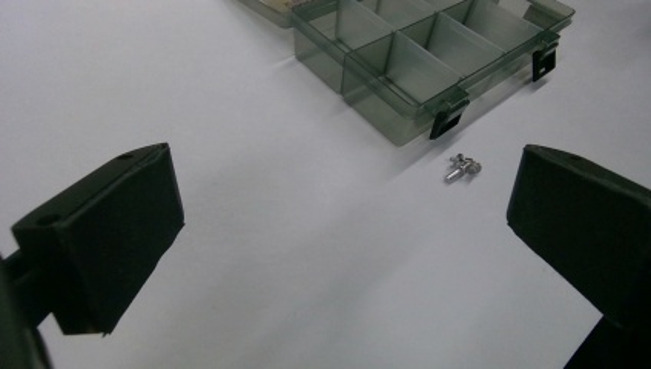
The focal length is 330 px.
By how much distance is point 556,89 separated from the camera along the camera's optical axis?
280mm

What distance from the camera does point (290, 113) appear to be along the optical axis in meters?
0.246

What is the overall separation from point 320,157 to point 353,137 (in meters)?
0.030

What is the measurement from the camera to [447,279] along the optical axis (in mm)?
184

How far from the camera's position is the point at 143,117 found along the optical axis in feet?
0.769

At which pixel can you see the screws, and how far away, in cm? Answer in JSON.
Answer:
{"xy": [461, 166], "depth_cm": 22.0}

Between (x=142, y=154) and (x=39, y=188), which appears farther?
(x=39, y=188)

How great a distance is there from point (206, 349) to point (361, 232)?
10.0 cm

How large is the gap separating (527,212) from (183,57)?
277 mm

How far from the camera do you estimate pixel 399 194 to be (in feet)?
0.696

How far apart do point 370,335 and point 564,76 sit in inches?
11.14

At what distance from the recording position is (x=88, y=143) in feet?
0.718

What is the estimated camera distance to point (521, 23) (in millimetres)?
259

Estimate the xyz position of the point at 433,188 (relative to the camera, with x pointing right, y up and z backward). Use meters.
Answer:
(0.070, -0.002, -0.216)

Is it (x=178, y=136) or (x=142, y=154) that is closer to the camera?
(x=142, y=154)

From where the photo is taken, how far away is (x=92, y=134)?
22.3 cm

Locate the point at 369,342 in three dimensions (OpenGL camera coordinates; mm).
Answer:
(21, -77, -163)

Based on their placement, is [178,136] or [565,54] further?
[565,54]
